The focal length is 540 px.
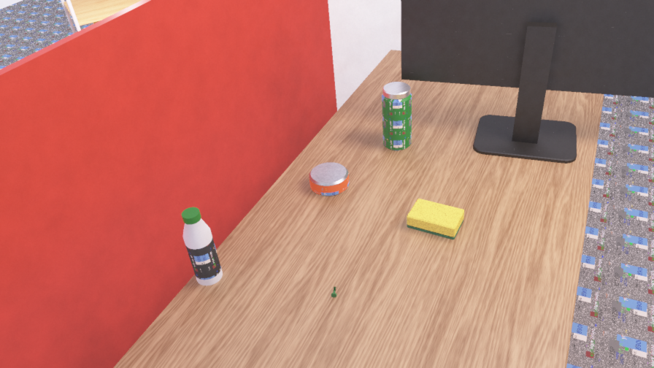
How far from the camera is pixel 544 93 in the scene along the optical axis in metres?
1.150

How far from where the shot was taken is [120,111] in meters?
1.045

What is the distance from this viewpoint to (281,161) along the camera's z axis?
1.674 meters

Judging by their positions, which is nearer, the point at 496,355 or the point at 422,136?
the point at 496,355

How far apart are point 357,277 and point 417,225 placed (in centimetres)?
16.5

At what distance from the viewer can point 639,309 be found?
1.629m

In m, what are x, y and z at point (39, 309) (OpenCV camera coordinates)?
(-0.510, 0.223, 0.961)

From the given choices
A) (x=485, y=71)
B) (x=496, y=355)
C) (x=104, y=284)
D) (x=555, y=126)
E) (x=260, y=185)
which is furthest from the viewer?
(x=260, y=185)

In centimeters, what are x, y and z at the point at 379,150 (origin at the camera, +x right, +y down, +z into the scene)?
(12.3, -7.8, 127.5)

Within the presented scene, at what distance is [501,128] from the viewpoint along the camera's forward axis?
4.225 ft

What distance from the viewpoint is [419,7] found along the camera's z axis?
1.160 metres

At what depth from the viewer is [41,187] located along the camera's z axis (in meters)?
0.918

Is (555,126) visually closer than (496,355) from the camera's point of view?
No

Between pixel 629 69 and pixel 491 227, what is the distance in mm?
436

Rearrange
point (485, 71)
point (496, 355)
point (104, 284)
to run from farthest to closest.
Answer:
point (485, 71)
point (104, 284)
point (496, 355)

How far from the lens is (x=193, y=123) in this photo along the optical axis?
125.3 centimetres

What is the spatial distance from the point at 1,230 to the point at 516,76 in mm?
1029

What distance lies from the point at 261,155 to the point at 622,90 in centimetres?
91.9

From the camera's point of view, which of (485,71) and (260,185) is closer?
(485,71)

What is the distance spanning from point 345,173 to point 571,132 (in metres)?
0.541

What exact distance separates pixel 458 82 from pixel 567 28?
0.248 metres

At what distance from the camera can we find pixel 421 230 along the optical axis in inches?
40.71

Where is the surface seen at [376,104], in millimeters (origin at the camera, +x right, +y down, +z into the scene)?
(135, -215, 1460)
